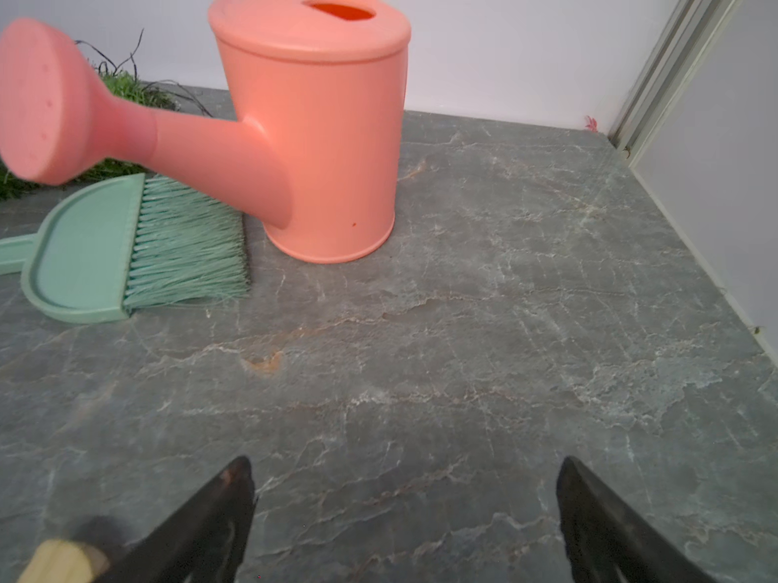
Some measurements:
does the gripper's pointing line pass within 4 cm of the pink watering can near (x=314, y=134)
Nope
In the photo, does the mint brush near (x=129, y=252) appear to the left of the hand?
Yep
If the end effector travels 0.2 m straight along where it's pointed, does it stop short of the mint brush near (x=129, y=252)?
Nope
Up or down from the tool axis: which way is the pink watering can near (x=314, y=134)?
Up
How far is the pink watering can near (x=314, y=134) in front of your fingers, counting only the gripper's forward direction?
10.6 cm
